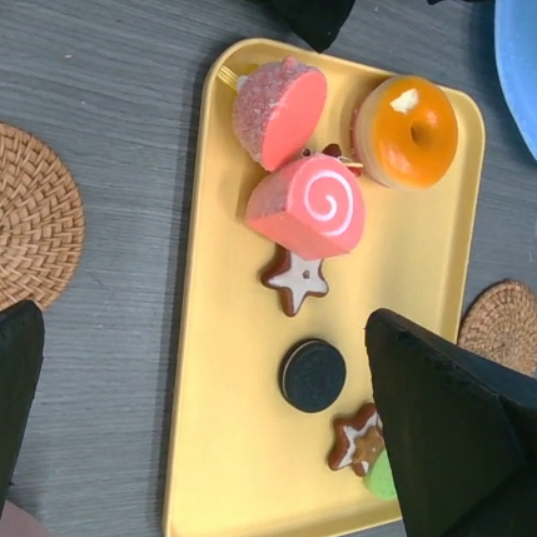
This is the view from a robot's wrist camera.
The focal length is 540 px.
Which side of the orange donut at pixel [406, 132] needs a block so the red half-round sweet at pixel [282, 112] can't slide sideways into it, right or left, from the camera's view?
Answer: left
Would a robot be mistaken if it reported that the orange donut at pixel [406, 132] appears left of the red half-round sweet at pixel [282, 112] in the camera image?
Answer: yes
